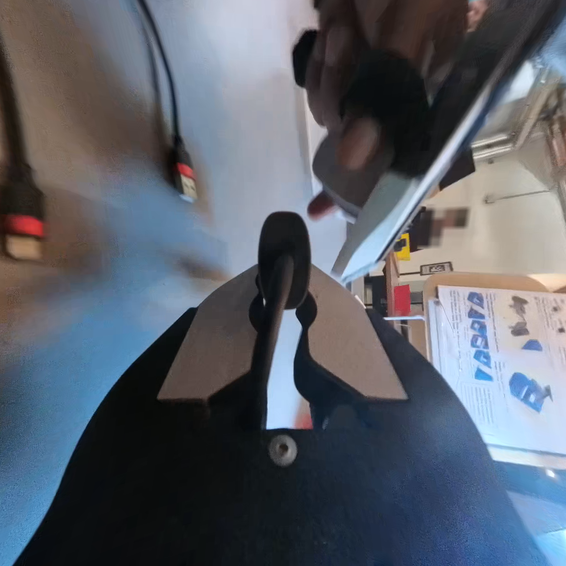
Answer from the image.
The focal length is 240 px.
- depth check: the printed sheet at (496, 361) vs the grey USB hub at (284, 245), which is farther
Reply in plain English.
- As for the printed sheet at (496, 361) and the grey USB hub at (284, 245), the farther away is the printed sheet.
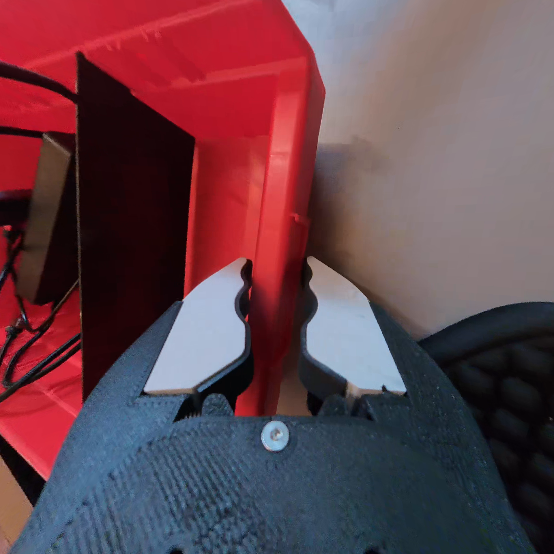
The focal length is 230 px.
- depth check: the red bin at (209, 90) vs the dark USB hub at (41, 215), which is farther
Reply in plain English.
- As for the red bin at (209, 90) and the dark USB hub at (41, 215), the farther away is the dark USB hub.
